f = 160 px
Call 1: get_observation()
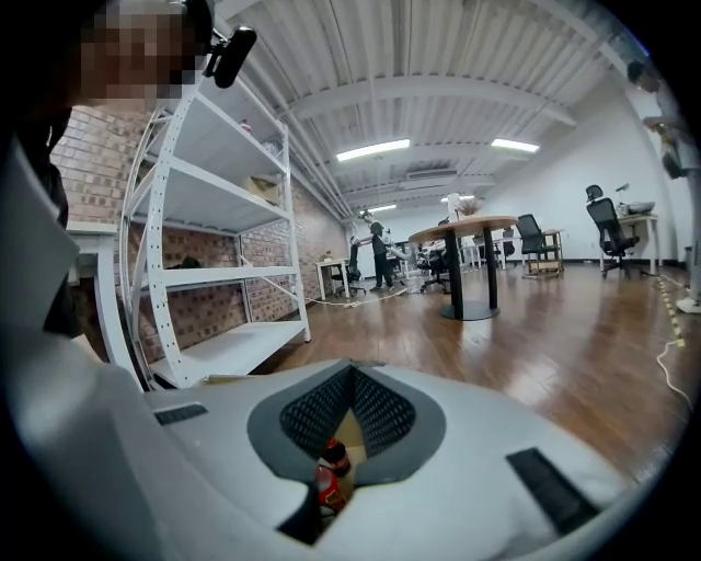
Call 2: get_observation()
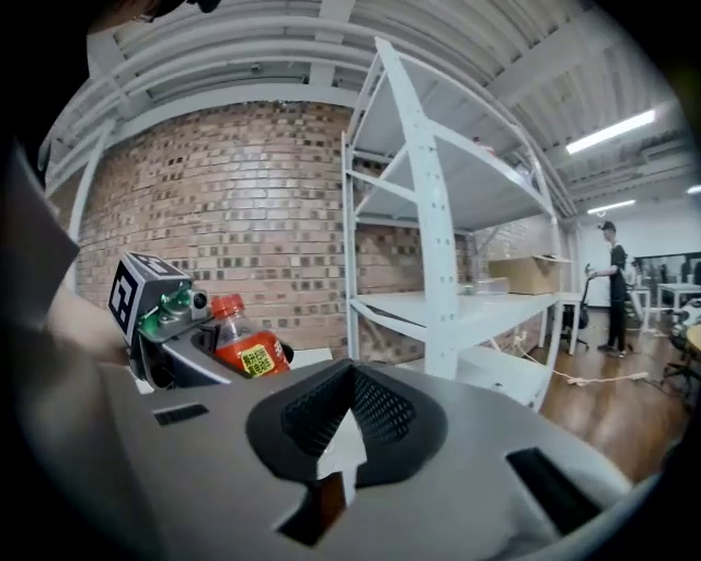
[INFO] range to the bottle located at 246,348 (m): 0.11
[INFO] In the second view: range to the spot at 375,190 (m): 0.57
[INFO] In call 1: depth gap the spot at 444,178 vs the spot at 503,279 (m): 1.37
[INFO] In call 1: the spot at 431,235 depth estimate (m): 1.22
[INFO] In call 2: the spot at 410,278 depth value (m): 0.96
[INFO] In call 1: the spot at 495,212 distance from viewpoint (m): 3.82
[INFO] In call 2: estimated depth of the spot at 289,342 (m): 0.78
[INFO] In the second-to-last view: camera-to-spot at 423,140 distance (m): 2.68
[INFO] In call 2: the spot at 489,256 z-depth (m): 1.16
